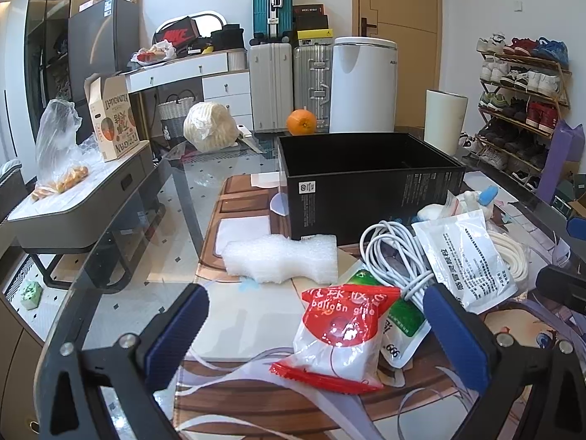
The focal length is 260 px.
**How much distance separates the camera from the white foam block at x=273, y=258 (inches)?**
7.4 in.

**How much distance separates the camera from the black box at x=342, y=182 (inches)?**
8.0 in.

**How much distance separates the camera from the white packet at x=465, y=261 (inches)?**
6.7 in.

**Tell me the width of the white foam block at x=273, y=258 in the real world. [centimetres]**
3.9 cm.

